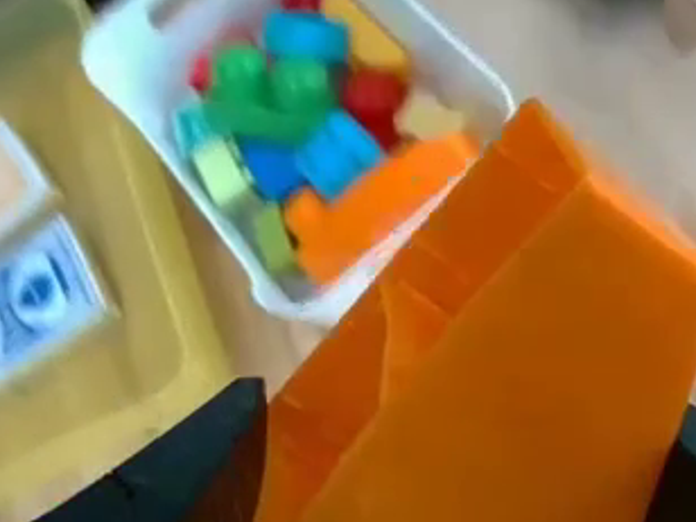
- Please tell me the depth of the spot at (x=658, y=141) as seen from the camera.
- 14.5in.
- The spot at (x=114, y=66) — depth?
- 15.1in.
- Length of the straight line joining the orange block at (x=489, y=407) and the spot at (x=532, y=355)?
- 0.3in.
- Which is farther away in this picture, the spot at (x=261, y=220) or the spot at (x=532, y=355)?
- The spot at (x=261, y=220).
